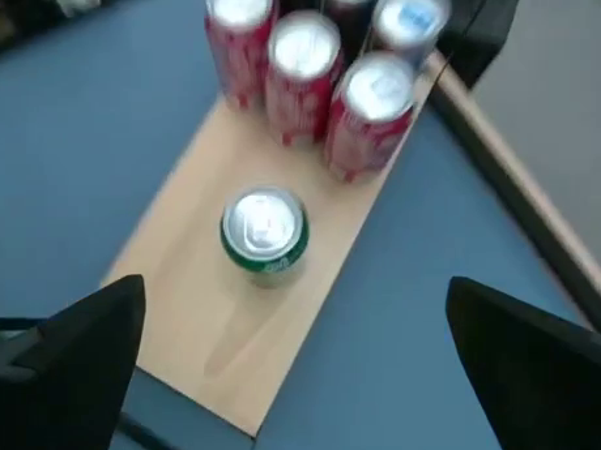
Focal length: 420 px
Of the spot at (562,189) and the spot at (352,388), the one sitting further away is the spot at (562,189).
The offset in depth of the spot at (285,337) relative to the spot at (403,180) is -3.8 inches.
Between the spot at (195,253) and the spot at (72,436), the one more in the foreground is the spot at (72,436).
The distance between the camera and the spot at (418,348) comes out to 16.5 inches.
